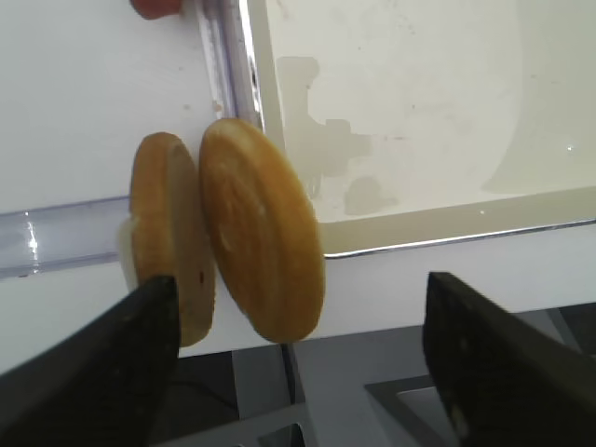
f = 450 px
When the point at column 505, row 161 and the point at column 457, row 392 are compared by distance to the camera, the closer is the point at column 457, row 392.
The distance from the camera to the point at column 319, row 375 comes out to 520 mm.
Comparing how far the point at column 193, row 304 and the point at column 108, row 141 are from the camera, the farther is the point at column 108, row 141.
Seen from the camera, of the point at column 267, row 379 and the point at column 392, row 203 the further one is the point at column 267, row 379.
